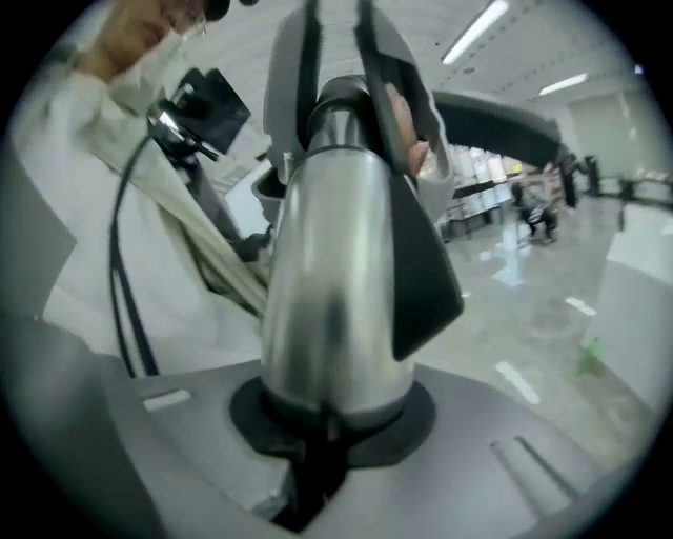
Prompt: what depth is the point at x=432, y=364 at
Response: 827 mm.

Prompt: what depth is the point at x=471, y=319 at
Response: 966 mm.

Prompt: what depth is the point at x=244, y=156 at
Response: 2237 mm.

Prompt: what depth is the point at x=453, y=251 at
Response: 2096 mm.

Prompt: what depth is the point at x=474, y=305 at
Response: 1060 mm.

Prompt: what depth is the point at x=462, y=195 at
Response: 2047 mm.

